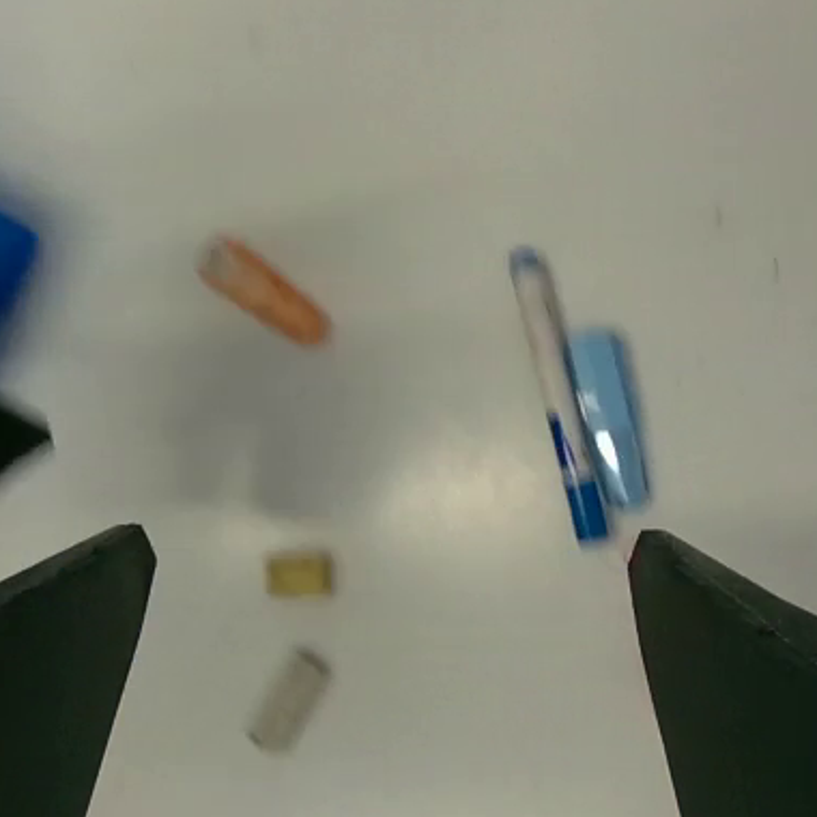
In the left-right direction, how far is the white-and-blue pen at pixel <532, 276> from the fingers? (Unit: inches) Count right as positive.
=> 2.3
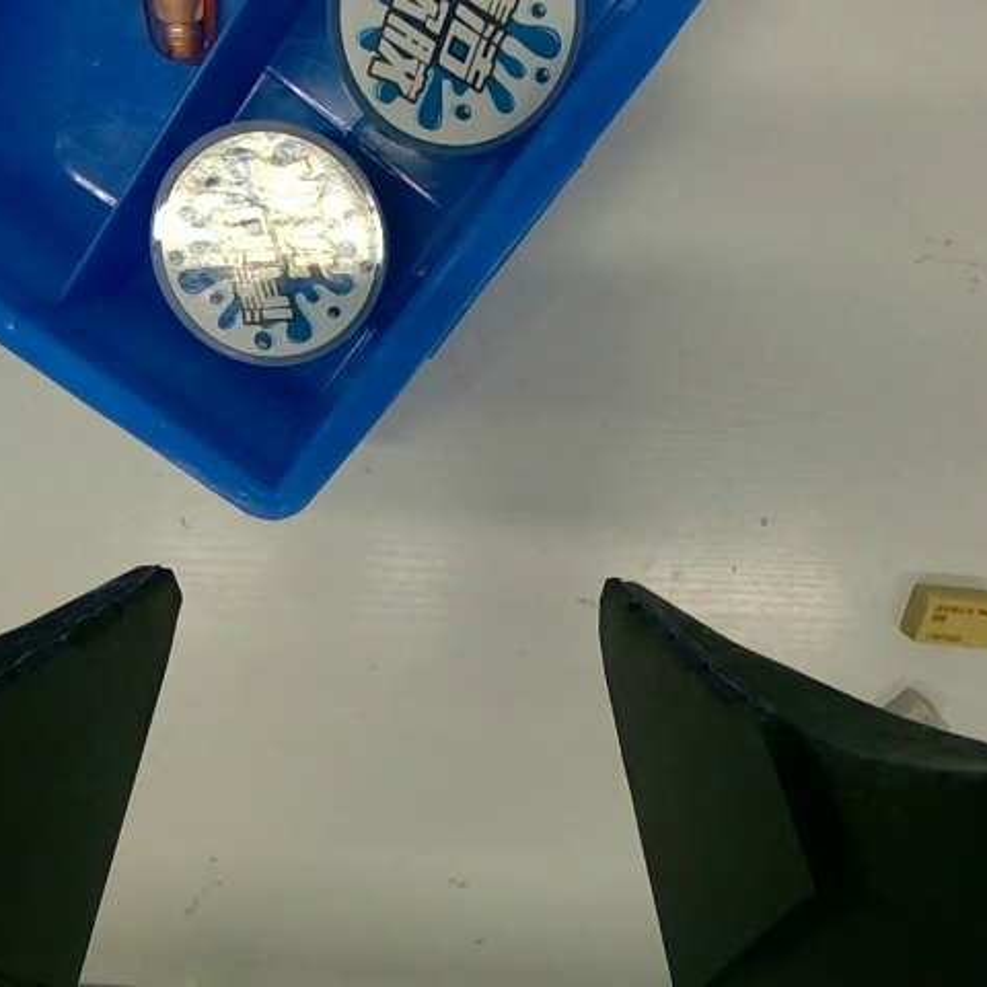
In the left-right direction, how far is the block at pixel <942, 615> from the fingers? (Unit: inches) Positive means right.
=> 8.6
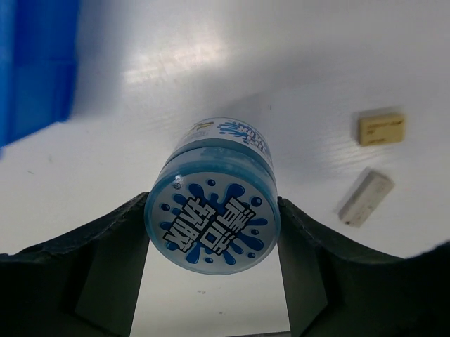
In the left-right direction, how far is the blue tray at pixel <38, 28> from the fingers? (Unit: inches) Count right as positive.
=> -4.4
